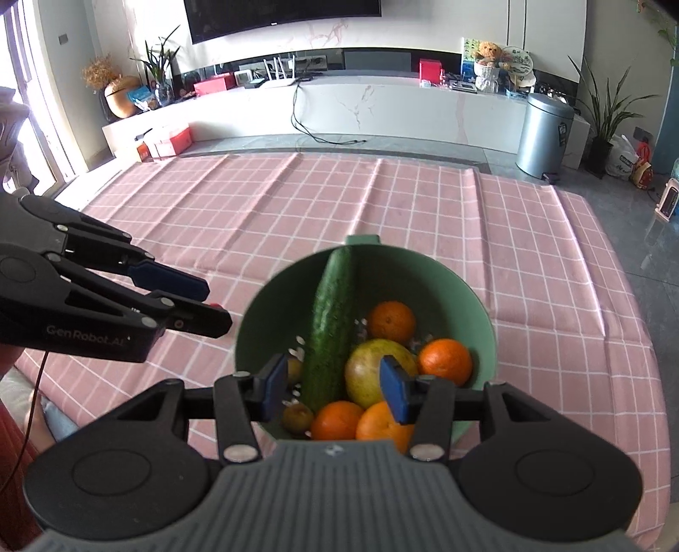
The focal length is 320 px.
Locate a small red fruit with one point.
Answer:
[217,306]

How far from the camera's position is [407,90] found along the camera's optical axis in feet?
4.490

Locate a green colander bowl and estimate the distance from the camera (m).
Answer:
(467, 306), 0.245 m

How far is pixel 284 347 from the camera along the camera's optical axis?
11.38 inches

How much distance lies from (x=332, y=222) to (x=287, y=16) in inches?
65.89

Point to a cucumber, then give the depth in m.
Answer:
(333, 314), 0.254 m

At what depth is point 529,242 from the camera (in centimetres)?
38.8

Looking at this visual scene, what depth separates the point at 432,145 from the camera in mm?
1503

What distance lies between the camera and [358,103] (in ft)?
4.889

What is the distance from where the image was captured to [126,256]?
0.528 feet

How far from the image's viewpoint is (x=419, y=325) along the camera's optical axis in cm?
29.8

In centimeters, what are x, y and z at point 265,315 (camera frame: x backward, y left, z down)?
(-26.6, 6.0, 2.4)

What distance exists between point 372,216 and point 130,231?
16.98 inches

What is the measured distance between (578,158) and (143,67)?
303.1cm

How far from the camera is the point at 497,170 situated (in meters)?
1.320

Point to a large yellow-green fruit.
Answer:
(374, 365)

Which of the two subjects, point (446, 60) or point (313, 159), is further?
point (446, 60)

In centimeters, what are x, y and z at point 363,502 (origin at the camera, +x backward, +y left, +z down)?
(-4.4, -0.5, 3.6)

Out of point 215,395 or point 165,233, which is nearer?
point 215,395

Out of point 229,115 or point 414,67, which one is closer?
point 414,67

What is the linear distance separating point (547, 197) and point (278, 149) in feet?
4.793
